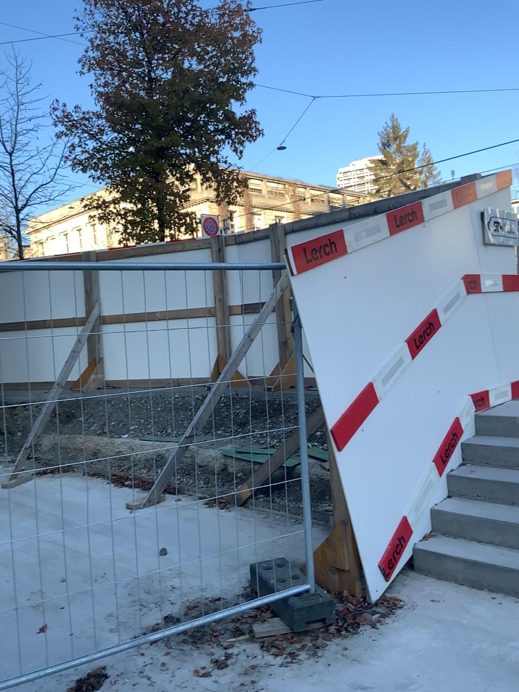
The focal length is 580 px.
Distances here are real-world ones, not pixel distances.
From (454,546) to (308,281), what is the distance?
1925mm

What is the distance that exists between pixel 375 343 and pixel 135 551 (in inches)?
95.6

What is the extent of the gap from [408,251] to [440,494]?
173cm

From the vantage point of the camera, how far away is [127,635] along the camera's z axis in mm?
3195

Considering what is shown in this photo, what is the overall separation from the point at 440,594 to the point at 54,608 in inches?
92.0

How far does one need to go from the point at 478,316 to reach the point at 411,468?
5.03 feet

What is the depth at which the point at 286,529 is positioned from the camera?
4664 millimetres

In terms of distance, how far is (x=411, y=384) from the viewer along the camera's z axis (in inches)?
158

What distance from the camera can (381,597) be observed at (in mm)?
3334

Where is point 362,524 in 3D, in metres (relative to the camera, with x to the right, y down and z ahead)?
(0.62, 1.11, 3.44)

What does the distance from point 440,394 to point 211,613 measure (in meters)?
2.35

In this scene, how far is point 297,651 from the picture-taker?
2.89 m

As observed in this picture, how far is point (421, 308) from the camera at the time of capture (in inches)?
164

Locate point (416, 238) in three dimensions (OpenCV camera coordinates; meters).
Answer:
(1.13, -0.72, 4.11)

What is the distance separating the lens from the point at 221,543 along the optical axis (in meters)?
4.43

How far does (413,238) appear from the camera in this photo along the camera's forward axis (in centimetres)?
408

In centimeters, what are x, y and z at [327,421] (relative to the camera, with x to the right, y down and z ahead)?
(38, 46, 319)

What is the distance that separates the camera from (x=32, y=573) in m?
4.02
